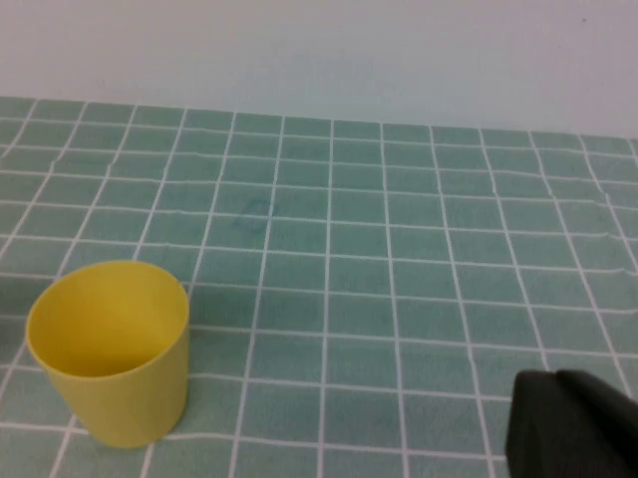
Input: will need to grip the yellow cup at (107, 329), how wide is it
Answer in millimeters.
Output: I'd estimate 74 millimeters.
